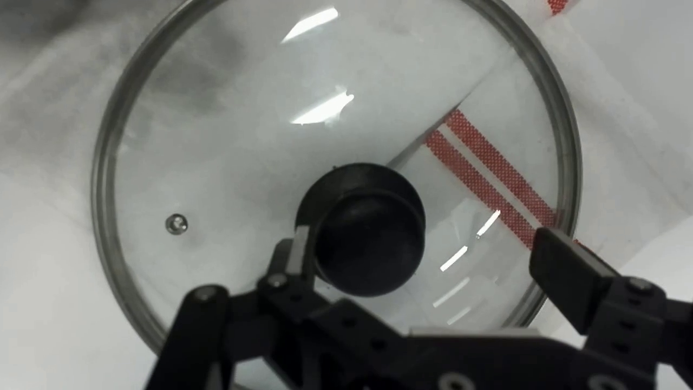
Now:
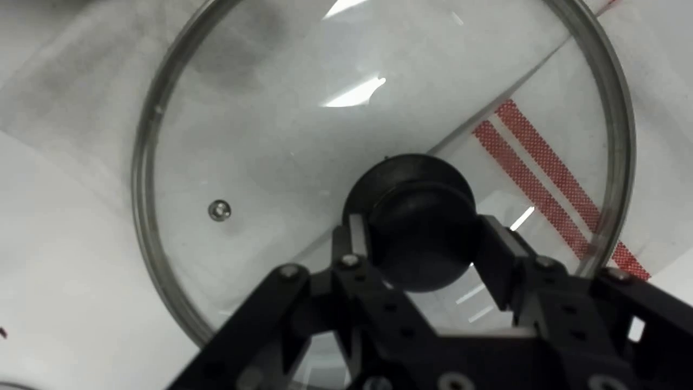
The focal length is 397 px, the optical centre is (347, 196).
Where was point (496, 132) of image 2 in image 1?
[447, 142]
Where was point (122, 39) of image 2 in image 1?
[87, 68]
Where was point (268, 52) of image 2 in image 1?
[227, 75]
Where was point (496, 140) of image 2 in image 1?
[449, 149]
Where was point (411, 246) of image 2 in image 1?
[363, 250]
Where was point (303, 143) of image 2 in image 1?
[265, 159]
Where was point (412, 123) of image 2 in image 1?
[368, 136]
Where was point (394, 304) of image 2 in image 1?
on the gripper
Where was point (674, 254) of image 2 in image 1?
[630, 251]
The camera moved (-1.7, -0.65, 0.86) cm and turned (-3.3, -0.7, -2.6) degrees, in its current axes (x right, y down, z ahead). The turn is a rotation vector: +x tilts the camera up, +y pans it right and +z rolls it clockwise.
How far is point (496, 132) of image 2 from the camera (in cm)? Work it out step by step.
Same point in image 1: (447, 142)
Lens distortion: small
Corrected for the turn = (447, 142) rotated by (3.3, 0.7, 2.6) degrees = (456, 123)
Parallax in x = 456 - 496 = -40 px
Pixels from centre = 456 - 347 = 109 px
Depth = (focal length * move right - pixels from centre * move ahead) / parallax = (397 * (-1.7) - 109 * 0.86) / (-40) = (-674.9 - 93.74) / (-40) = -768.64 / (-40) = 19.2 cm
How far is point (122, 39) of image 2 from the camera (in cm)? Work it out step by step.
Same point in image 1: (87, 68)
Lens distortion: small
Corrected for the turn = (87, 68) rotated by (3.3, 0.7, 2.6) degrees = (95, 32)
Parallax in x = 95 - 122 = -27 px
Pixels from centre = 95 - 347 = -252 px
Depth = (focal length * move right - pixels from centre * move ahead) / parallax = (397 * (-1.7) - (-252) * 0.86) / (-27) = (-674.9 - (-216.72)) / (-27) = -458.18 / (-27) = 17.0 cm
